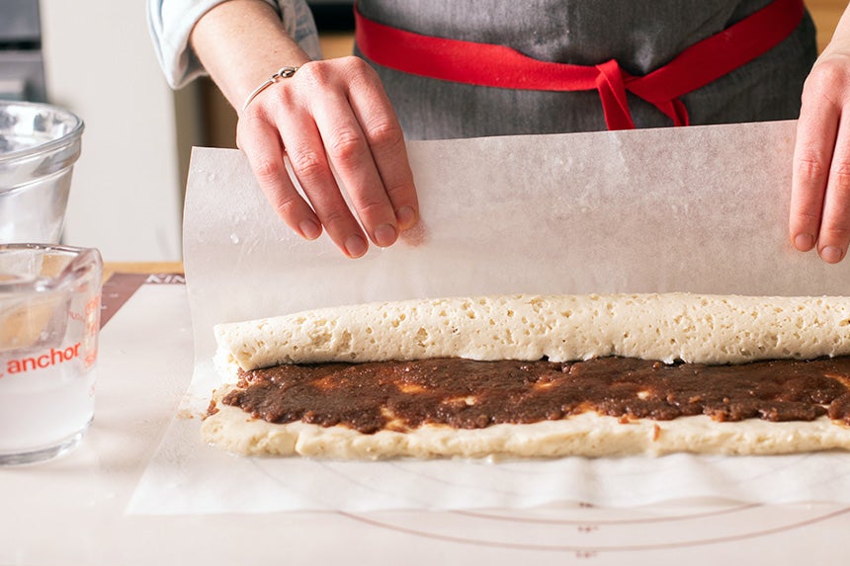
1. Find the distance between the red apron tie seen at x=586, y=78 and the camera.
That's 97 centimeters.
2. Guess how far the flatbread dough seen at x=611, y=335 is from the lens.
It's roughly 84 centimeters from the lens.
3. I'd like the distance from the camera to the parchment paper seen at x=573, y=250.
Its depth is about 87 centimeters.
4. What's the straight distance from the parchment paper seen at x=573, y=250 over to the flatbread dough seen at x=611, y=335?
The distance is about 5 centimeters.
